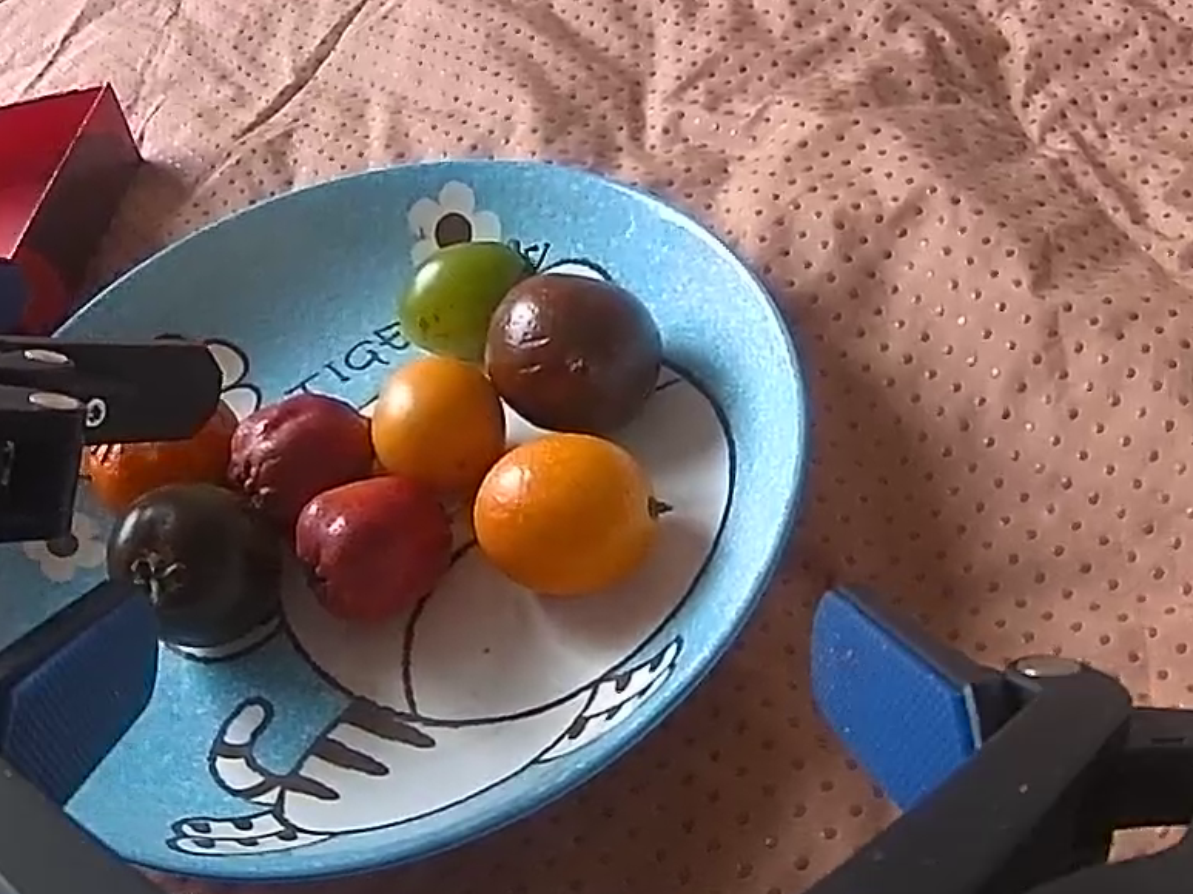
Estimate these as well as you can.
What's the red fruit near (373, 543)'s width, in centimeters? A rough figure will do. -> ~3 centimeters
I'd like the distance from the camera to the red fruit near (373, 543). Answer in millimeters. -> ~227 millimeters
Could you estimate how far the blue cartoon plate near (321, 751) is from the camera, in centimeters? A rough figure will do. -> ~22 centimeters
